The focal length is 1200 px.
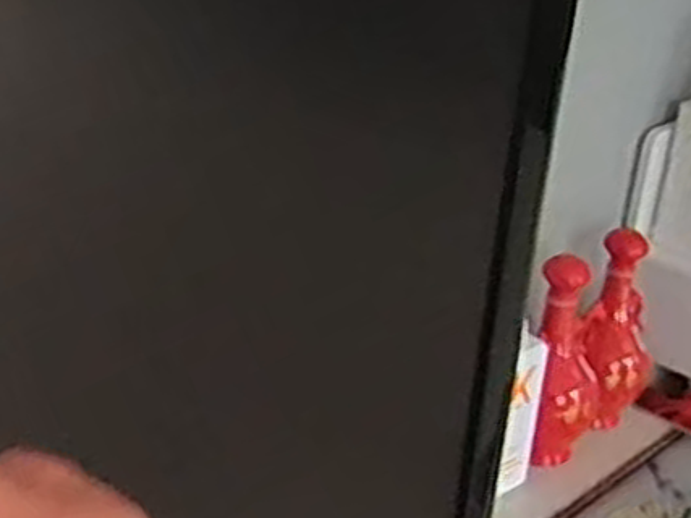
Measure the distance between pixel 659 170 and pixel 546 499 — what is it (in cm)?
40.4

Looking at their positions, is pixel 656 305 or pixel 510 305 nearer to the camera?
pixel 510 305

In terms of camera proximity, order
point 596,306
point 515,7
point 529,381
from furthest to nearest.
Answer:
point 596,306 > point 529,381 > point 515,7

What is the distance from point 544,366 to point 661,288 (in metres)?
0.235

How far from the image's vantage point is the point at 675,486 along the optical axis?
49.15 inches

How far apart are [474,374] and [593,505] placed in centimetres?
39.3

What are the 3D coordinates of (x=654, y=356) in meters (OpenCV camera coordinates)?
(0.365, 0.116, 1.403)

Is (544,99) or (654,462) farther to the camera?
(654,462)

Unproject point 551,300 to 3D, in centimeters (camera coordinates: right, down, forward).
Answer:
(20.9, 4.2, 120.8)

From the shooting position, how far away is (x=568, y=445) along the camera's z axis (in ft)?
4.093

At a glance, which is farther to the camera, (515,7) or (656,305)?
(656,305)

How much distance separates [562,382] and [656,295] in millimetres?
195

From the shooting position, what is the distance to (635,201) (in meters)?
1.416

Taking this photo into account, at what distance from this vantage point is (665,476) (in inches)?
49.41

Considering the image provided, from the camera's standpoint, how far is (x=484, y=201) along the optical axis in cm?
80.4

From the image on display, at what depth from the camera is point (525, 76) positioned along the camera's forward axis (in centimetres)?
75.0

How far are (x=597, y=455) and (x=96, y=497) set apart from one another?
95.9 centimetres

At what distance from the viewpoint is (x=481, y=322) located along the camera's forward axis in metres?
0.835

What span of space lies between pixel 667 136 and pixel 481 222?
23.58 inches

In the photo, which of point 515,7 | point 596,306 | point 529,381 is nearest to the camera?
point 515,7

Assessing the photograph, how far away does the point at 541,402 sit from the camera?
47.26 inches

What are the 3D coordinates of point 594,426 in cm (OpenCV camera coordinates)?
(27.0, 18.2, 128.9)

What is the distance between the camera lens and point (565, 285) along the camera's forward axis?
1.194m
